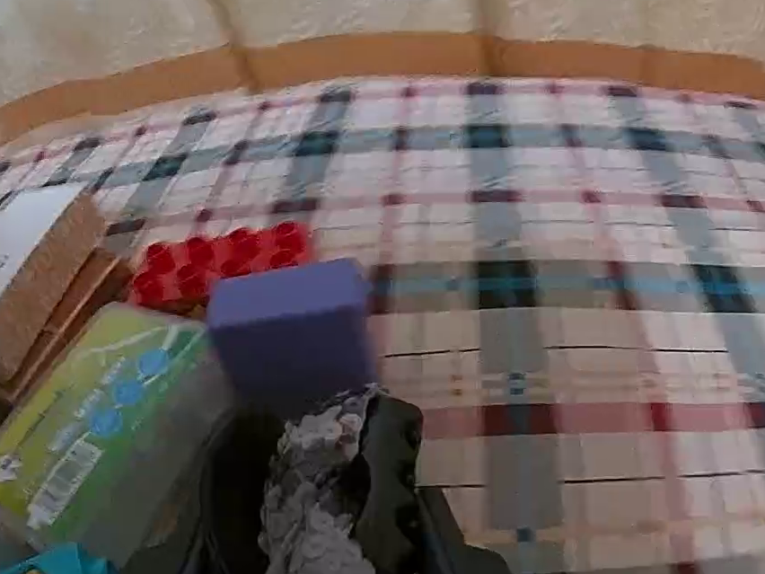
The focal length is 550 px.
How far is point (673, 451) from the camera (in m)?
0.12
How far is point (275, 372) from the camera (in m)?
0.14
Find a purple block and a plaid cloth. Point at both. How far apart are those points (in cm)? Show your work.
Purple block: pixel (288, 331), depth: about 13.4 cm
Plaid cloth: pixel (707, 356), depth: about 14.1 cm
Difference across the image: about 13.0 cm
Depth difference = 14.1 - 13.4 = 0.7 cm
Distance = sqrt(difference across the image^2 + depth difference^2) = sqrt(13.0^2 + 0.7^2) = 13.0 cm
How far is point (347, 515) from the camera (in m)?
0.10
